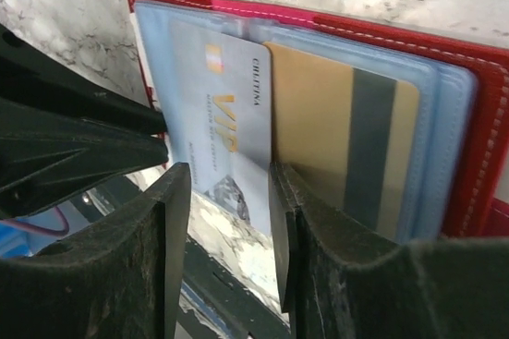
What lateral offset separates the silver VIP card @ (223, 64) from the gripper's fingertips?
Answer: Left by 0.3 cm
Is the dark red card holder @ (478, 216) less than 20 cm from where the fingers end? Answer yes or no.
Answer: Yes
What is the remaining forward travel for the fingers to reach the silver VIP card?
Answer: 3.2 cm
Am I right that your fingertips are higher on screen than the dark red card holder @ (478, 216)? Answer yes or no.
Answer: Yes
